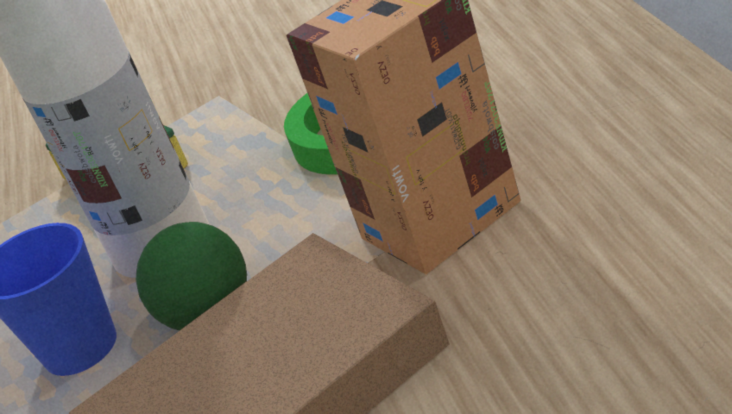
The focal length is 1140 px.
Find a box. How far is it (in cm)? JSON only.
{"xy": [408, 122], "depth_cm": 67.5}
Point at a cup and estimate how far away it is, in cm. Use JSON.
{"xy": [58, 305], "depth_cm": 71.0}
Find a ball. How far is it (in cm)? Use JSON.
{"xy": [187, 272], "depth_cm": 70.1}
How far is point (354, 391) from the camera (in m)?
0.631
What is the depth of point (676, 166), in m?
0.741
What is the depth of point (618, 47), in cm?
87.8
